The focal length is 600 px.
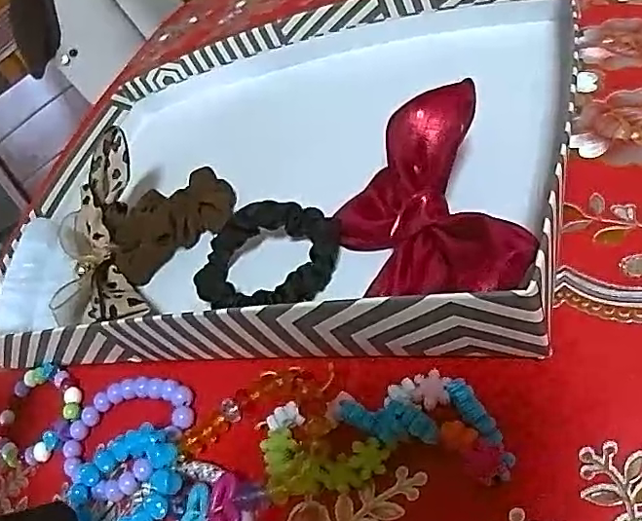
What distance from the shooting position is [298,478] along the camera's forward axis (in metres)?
0.183

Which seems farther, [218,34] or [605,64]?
[218,34]

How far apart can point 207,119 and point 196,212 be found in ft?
0.395

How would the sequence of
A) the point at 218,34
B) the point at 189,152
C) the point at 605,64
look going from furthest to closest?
the point at 218,34 → the point at 189,152 → the point at 605,64

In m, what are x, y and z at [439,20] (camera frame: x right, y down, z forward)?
(0.060, -0.144, 0.332)

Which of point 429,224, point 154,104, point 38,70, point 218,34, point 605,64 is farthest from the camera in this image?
point 38,70

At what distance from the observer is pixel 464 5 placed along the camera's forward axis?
31.8 centimetres

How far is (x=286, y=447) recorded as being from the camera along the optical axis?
193 mm

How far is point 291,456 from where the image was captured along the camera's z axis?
191mm

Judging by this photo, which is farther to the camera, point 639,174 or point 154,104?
point 154,104

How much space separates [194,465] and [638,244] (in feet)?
0.590

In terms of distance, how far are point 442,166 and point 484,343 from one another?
2.75 inches

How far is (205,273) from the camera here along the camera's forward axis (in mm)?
267

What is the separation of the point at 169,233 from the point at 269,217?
0.222 ft

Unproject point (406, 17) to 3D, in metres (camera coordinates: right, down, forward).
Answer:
(0.042, -0.148, 0.338)

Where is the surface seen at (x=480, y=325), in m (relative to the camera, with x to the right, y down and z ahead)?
(0.046, 0.018, 0.169)

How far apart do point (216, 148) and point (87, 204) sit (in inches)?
3.27

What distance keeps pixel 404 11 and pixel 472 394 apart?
0.824ft

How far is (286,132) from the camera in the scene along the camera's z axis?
13.14 inches

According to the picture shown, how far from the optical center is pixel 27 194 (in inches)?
42.39

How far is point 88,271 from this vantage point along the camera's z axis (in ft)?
1.023

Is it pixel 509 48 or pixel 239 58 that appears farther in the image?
pixel 239 58

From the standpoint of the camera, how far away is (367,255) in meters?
0.242
